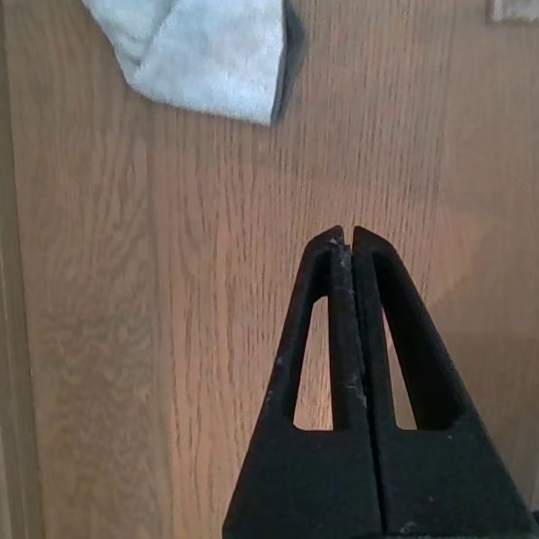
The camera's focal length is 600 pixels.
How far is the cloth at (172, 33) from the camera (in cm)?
47.2
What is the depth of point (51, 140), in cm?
51.4
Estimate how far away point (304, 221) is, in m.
0.534
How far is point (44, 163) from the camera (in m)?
0.519
